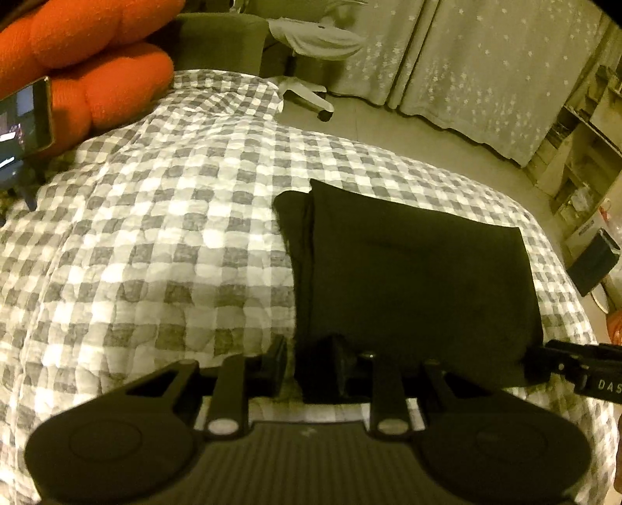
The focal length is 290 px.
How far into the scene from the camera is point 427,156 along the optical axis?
1.333 m

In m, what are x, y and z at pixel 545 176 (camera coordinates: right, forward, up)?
(1.770, 1.530, 0.727)

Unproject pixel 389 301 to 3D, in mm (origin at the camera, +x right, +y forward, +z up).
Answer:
(54, 187, -18)

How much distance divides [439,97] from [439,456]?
1.947 m

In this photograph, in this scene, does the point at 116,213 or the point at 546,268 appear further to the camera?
the point at 546,268

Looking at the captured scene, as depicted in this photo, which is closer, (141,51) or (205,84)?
(141,51)

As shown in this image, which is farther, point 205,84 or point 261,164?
point 205,84

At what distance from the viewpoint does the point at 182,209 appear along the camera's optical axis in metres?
0.211

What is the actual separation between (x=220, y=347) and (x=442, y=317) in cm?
14.9

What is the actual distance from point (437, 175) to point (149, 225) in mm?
355

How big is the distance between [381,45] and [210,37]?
140.5cm

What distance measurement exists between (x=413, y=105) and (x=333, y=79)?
0.511 meters

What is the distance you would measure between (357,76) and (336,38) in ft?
1.893

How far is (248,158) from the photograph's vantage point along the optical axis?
0.267m

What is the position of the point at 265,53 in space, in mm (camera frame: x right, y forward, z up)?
(-212, 1130, 1100)

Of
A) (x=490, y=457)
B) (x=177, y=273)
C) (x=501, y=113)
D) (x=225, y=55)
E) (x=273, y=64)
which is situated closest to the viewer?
(x=490, y=457)

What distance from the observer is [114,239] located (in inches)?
7.19

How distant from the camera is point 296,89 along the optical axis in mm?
1231

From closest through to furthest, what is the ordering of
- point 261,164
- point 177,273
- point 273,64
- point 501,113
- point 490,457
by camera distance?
point 490,457 → point 177,273 → point 261,164 → point 273,64 → point 501,113

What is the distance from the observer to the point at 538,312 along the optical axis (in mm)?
206

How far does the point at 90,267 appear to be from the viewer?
167 mm

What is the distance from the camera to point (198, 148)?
0.840ft

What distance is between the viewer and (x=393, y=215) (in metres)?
0.224
